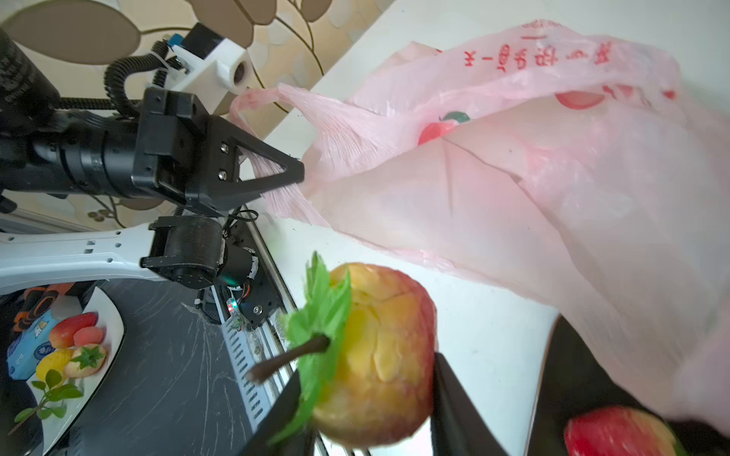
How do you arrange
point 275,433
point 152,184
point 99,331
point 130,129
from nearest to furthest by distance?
point 275,433 < point 152,184 < point 130,129 < point 99,331

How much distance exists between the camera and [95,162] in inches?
6.92

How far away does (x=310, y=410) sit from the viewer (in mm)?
67

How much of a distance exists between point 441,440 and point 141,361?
2.043 feet

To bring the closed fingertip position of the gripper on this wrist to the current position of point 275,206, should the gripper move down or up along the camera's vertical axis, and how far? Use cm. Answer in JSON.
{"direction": "up", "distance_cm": 6.4}

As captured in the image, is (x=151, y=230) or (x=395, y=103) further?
(x=151, y=230)

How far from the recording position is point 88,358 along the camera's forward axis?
0.471m

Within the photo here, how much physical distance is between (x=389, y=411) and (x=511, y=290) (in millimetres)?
271

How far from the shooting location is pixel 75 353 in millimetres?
468

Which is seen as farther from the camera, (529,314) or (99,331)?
(99,331)

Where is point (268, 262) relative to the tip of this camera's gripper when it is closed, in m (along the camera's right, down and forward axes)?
(-0.178, 0.015, 0.346)

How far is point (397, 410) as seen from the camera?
0.070m

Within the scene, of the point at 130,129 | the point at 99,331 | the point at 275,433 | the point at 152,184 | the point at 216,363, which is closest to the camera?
the point at 275,433

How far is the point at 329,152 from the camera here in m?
0.261

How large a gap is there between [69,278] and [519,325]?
0.535 meters

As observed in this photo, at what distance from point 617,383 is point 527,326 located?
75 millimetres

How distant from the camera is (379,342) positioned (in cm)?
7.3

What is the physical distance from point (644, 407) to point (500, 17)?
52.7 cm

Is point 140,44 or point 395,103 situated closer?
point 395,103

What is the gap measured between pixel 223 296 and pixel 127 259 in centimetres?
15.1

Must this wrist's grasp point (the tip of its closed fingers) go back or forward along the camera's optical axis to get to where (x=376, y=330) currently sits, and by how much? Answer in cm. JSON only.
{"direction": "back", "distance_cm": 1.9}

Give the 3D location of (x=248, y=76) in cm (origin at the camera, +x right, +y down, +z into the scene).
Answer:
(-11.9, -13.0, 24.4)

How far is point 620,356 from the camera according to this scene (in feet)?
0.746

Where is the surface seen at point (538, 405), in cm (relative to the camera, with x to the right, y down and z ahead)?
(15.2, 15.9, 23.6)

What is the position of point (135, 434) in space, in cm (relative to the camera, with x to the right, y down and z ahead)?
(-38.8, 32.5, 41.7)

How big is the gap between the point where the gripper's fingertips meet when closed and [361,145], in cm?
20.5

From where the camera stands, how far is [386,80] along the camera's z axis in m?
0.266
